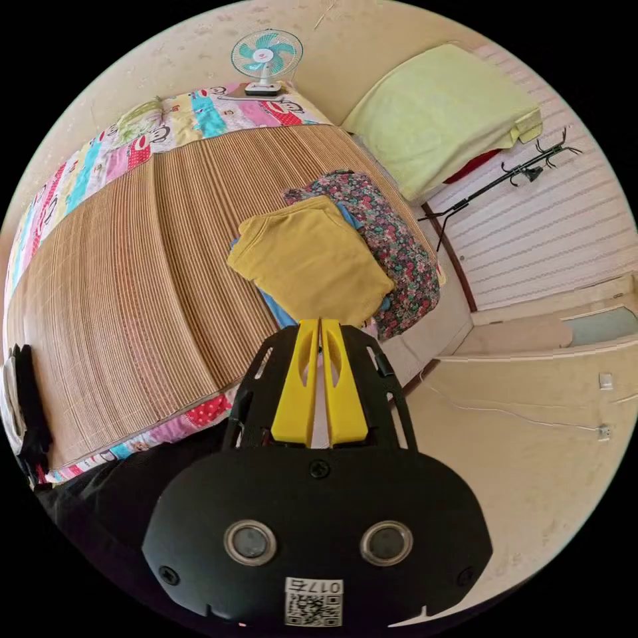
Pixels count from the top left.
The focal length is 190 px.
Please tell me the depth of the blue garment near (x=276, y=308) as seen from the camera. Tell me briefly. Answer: The depth of the blue garment near (x=276, y=308) is 258 mm.
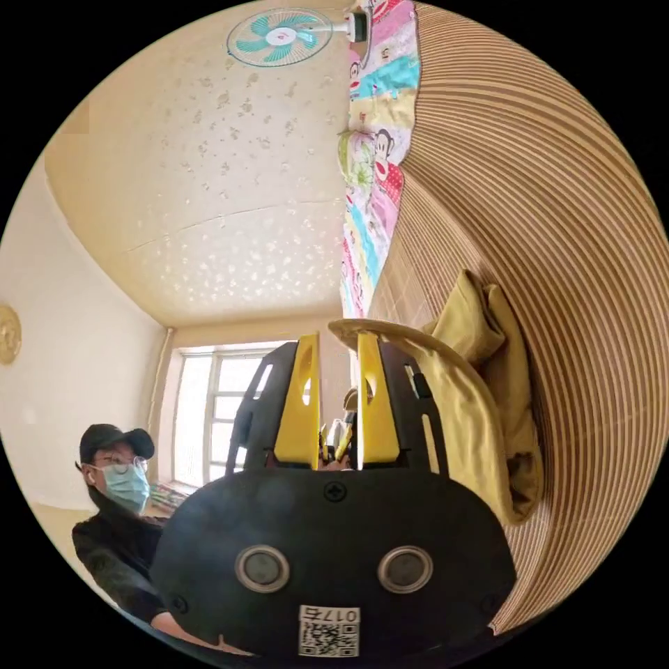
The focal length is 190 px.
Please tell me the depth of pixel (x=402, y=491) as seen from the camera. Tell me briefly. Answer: The depth of pixel (x=402, y=491) is 43 mm.
